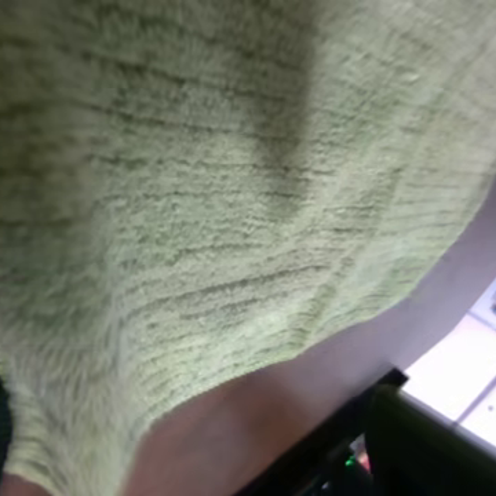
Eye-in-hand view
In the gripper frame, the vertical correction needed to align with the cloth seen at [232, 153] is 48 mm up.
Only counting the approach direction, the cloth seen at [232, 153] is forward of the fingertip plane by 25 mm.
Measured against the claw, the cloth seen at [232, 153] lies right.
